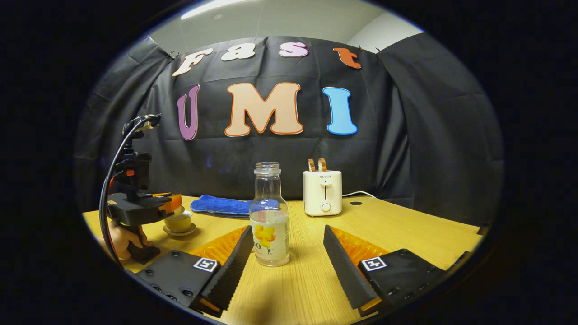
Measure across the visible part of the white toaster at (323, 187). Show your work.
Physical span ~ 13.4 cm
Opposite edges: (303, 187), (341, 187)
Apparent span = 341 - 303 = 38 px
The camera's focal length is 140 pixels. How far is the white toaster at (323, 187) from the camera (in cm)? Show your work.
Distance = focal length * physical span / apparent span = 140 * 13.4 / 38 = 49.4 cm
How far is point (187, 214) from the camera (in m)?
0.266
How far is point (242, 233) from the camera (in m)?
0.118
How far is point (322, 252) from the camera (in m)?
0.234
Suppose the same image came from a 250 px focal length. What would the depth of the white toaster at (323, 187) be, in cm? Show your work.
Distance = focal length * physical span / apparent span = 250 * 13.4 / 38 = 88.2 cm
